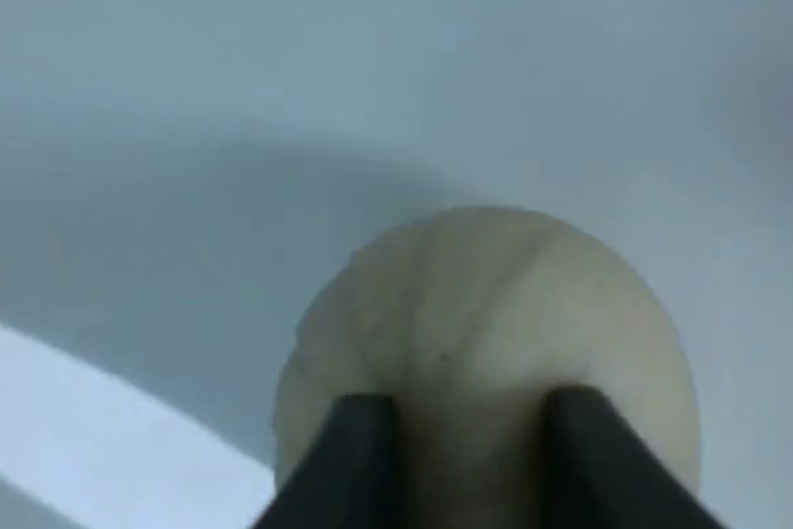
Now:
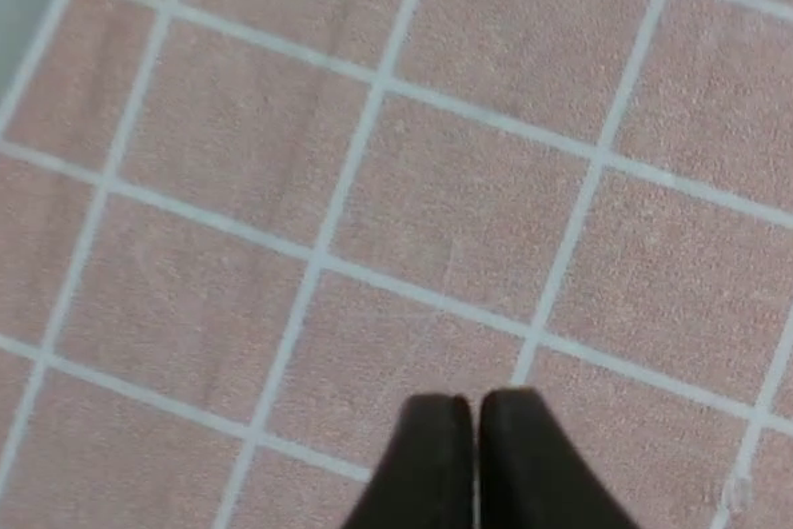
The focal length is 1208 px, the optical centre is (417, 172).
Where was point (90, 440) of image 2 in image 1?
out of view
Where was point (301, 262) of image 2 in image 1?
out of view
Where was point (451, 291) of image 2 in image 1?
out of view
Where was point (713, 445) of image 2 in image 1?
out of view
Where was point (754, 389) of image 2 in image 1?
out of view
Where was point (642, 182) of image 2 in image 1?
out of view
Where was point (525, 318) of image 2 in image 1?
out of view
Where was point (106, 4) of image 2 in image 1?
out of view
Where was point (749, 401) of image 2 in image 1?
out of view
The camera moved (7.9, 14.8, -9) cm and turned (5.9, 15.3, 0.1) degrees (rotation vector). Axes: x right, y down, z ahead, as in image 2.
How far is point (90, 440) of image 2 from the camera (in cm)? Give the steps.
In image 1: out of view, so can't triangulate
Estimated depth ~ 26.1 cm
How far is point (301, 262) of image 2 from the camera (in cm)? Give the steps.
In image 1: out of view, so can't triangulate
Estimated depth ~ 25.6 cm
